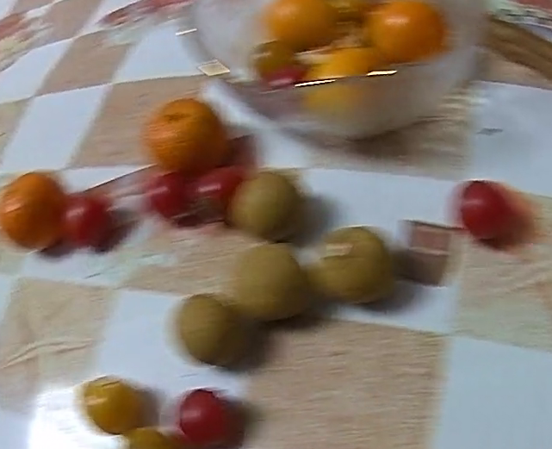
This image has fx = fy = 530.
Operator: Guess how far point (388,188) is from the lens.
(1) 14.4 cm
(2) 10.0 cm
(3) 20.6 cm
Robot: 3
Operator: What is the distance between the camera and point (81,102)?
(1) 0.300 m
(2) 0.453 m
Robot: 1
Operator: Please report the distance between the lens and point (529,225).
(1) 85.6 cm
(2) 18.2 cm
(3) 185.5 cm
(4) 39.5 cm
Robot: 2
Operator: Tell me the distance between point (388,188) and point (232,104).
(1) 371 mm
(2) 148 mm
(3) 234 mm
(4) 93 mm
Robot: 4
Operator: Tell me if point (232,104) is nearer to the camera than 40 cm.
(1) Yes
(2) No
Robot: 1
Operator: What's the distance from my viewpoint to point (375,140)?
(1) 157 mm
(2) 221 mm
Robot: 2
